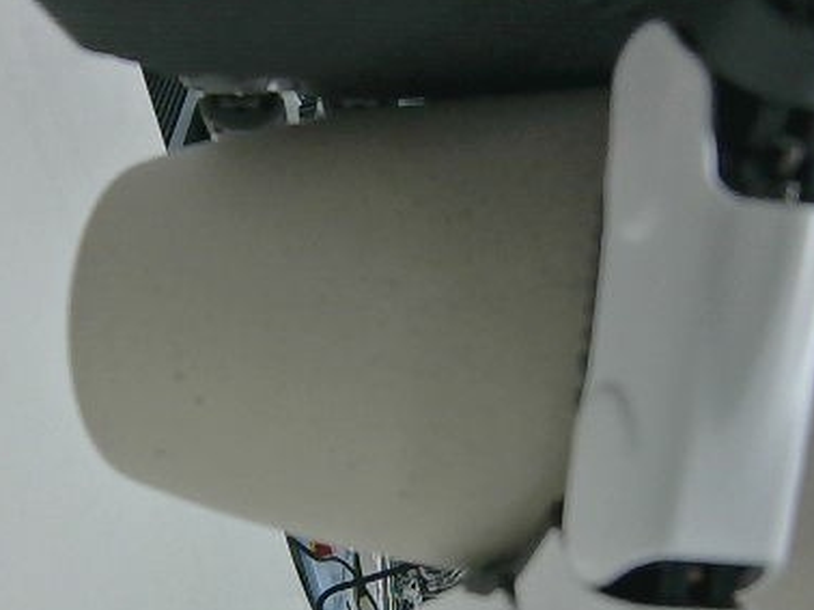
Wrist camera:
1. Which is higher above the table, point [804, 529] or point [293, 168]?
point [804, 529]
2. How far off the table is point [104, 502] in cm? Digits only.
0.0
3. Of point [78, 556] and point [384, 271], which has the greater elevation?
point [384, 271]
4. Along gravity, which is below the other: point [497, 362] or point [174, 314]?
point [174, 314]
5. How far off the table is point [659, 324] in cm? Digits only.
19.0
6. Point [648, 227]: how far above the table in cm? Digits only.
19.0
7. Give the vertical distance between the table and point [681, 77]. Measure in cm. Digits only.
19.4
